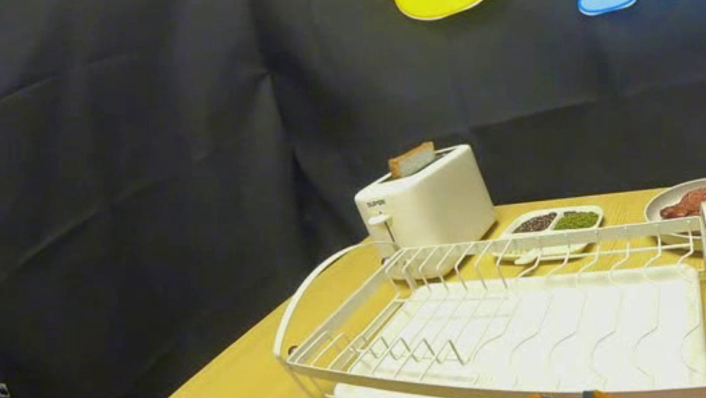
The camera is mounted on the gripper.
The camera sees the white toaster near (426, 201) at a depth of 613 millimeters.
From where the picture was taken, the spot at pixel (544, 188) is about 784 millimeters away.
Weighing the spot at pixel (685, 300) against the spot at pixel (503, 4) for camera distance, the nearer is the spot at pixel (685, 300).
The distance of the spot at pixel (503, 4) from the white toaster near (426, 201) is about 456 millimeters.
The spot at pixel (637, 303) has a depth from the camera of 344 millimeters.
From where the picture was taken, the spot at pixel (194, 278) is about 1041 millimeters away.
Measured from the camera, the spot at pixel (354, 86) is 1009 millimeters away.
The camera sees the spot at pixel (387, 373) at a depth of 431 millimeters.
